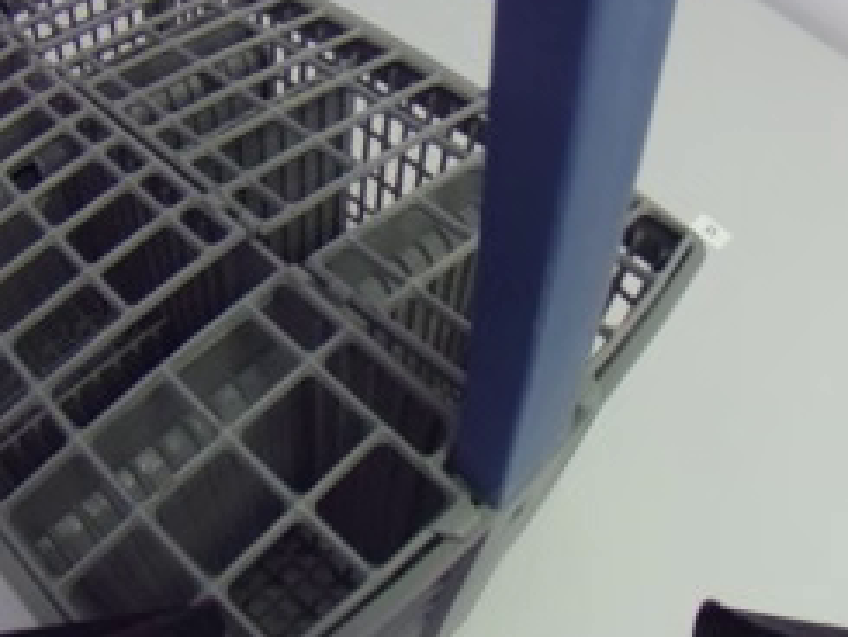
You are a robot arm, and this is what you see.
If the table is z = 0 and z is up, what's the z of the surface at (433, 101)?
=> 11.7 cm
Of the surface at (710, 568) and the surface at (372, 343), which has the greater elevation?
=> the surface at (372, 343)
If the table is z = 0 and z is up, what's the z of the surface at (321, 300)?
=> 12.3 cm
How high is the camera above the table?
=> 23.4 cm
